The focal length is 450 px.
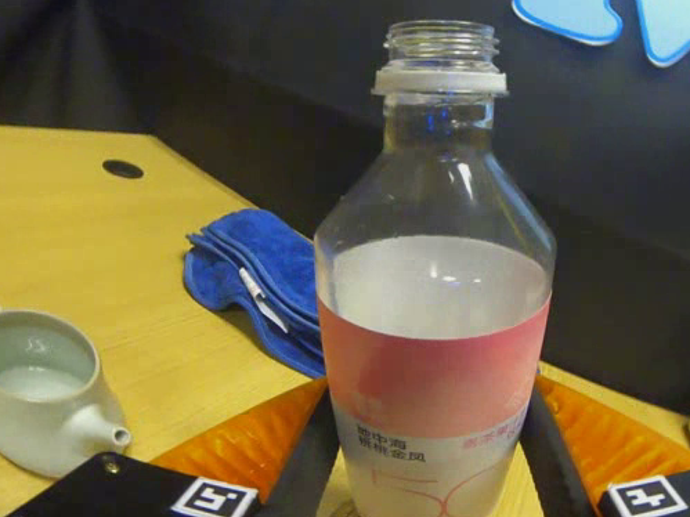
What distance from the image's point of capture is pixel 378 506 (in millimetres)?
126

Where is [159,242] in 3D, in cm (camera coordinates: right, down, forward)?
(-19.4, -1.2, 43.7)

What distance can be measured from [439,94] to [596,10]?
0.42 meters

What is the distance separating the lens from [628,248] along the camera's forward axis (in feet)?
1.23

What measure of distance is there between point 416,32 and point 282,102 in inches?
19.56

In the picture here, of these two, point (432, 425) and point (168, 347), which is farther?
point (168, 347)

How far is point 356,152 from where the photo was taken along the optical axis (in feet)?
1.67

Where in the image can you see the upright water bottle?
(433, 292)

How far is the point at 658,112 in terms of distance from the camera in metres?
0.33

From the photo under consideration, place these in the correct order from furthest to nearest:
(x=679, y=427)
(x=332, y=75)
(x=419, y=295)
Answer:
1. (x=332, y=75)
2. (x=679, y=427)
3. (x=419, y=295)

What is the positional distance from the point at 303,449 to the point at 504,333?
0.06 m

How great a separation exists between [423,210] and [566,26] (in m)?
0.42

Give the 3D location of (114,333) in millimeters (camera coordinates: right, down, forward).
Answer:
(-167, 66, 285)

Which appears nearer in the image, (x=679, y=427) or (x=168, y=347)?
(x=168, y=347)

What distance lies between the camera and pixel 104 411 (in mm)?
163

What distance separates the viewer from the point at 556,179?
394 mm

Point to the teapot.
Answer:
(32, 384)

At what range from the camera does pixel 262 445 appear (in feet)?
0.36

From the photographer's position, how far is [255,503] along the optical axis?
3.11 inches
